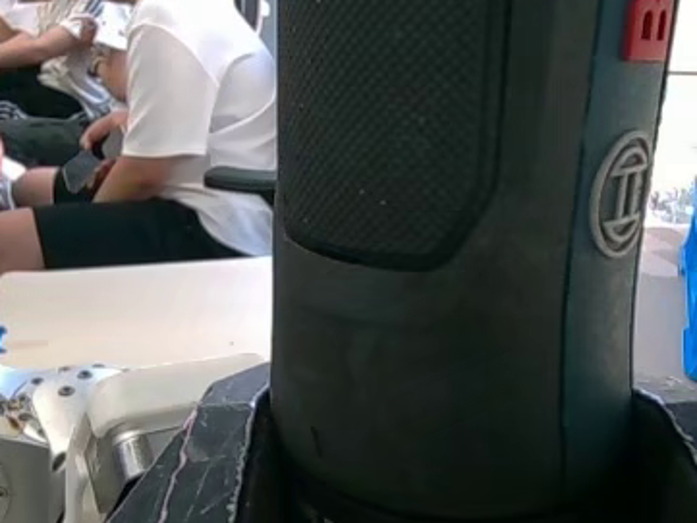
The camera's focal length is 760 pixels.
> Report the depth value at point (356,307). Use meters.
0.066 meters
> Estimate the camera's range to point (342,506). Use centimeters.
7.3 centimeters
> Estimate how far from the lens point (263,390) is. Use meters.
0.081 meters
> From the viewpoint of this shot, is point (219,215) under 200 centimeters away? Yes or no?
yes
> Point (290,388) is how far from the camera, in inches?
2.9 inches
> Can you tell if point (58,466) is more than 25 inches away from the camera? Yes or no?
no
